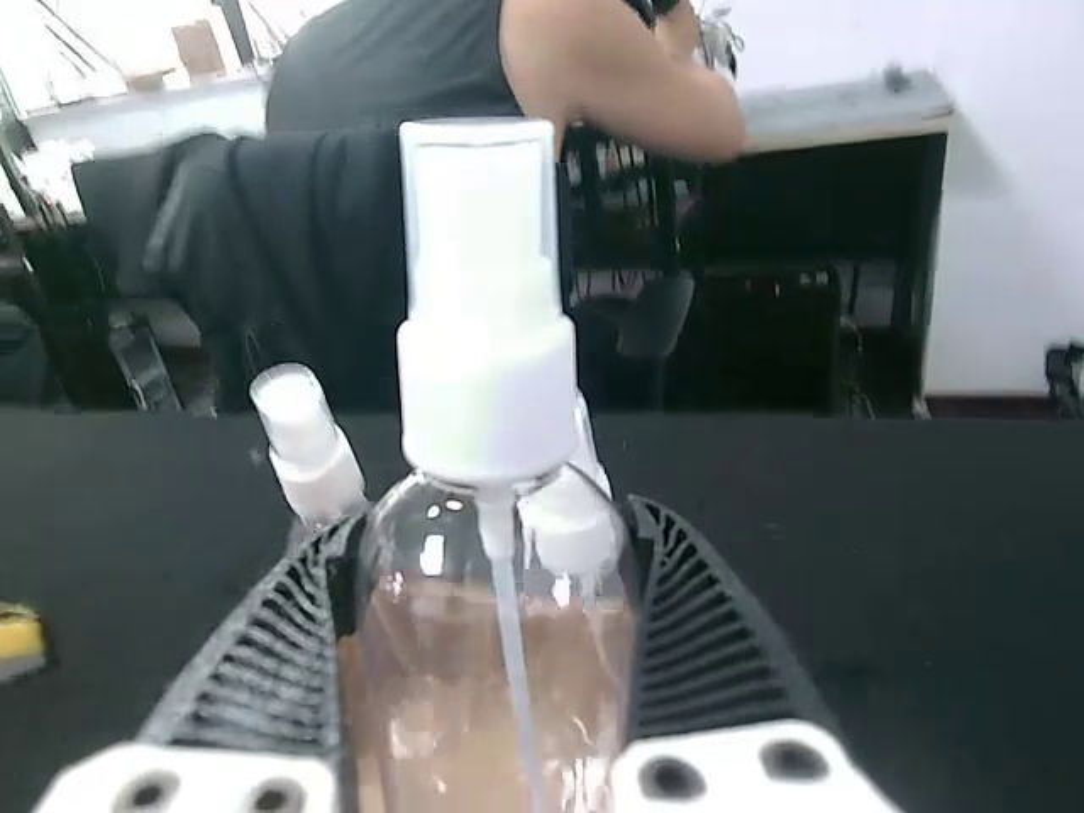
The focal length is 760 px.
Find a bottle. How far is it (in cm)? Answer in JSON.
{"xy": [310, 453], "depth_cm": 21.1}
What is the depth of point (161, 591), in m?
0.349
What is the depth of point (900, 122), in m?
1.526
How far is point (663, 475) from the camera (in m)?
0.371
